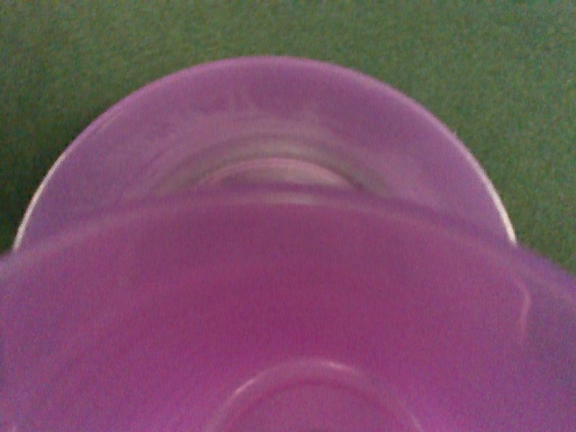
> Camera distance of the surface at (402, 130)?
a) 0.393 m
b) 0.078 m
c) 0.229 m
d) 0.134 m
d)
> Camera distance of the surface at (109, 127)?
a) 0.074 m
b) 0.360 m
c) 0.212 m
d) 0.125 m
d)
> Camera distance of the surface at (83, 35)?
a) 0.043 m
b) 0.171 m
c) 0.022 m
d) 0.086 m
b)
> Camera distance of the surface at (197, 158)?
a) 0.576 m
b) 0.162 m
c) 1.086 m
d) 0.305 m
b)
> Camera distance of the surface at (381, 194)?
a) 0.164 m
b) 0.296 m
a)
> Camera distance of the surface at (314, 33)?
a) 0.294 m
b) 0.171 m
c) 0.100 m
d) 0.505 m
b)
